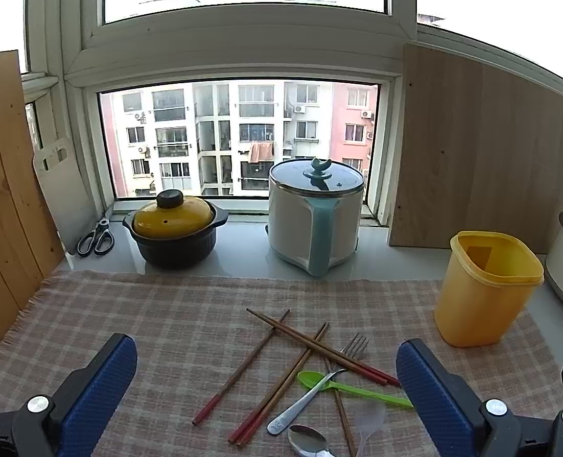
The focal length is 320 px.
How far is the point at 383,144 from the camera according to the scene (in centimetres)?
63.7

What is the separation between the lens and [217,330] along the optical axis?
42.2 cm

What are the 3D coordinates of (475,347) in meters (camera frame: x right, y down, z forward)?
(0.301, 0.175, 0.390)

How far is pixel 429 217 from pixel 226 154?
0.47m

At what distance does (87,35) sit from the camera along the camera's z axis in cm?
48.2

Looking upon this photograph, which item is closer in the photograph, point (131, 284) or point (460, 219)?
point (131, 284)

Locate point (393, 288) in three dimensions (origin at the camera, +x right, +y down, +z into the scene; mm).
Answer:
(193, 101, 510)

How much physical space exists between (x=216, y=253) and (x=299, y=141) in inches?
12.02

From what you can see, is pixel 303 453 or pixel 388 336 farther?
pixel 388 336

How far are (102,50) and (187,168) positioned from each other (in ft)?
1.13

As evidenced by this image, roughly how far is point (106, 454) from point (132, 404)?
76mm

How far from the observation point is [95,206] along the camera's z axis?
674 mm

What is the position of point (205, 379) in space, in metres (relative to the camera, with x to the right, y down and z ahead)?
(-0.094, 0.186, 0.350)

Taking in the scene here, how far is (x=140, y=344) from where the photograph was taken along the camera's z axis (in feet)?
1.27

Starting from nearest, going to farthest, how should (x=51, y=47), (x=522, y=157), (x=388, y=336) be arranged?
1. (x=388, y=336)
2. (x=51, y=47)
3. (x=522, y=157)

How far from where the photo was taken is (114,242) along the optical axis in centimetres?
61.5

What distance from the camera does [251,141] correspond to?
26.81 inches

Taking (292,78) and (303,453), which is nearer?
(303,453)

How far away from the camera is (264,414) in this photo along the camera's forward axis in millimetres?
308

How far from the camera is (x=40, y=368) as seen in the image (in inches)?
12.50

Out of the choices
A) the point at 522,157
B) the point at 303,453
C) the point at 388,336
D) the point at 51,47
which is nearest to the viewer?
the point at 303,453

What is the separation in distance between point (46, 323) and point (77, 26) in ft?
1.96

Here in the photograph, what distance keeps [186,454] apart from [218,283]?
0.29 meters
